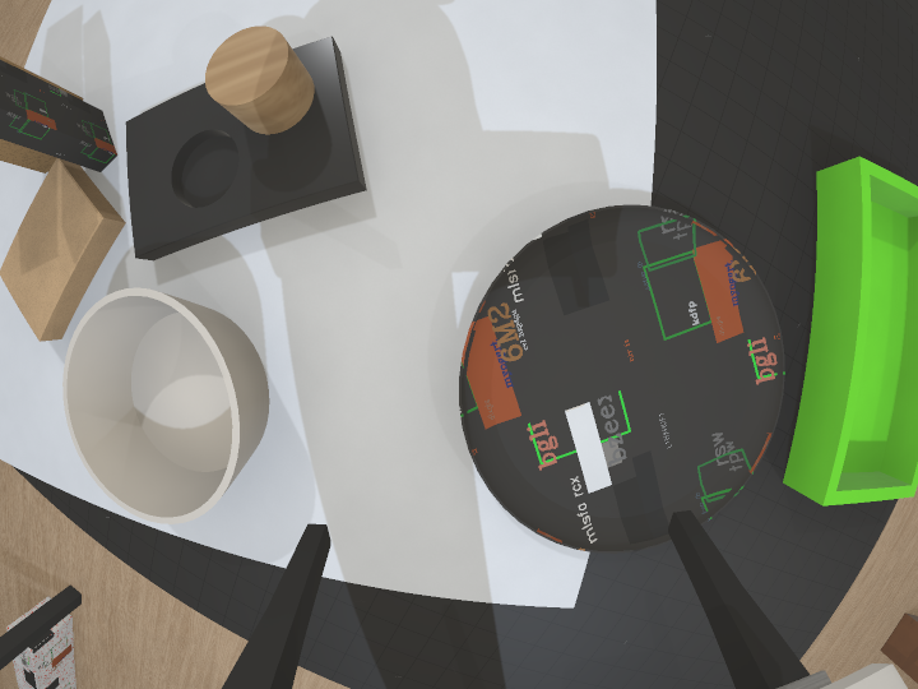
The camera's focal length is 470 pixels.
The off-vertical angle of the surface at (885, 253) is 90°.
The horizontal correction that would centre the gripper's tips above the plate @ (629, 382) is 0.071 meters.
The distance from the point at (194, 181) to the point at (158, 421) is 0.122 meters.
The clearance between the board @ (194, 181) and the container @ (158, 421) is 0.025 meters.
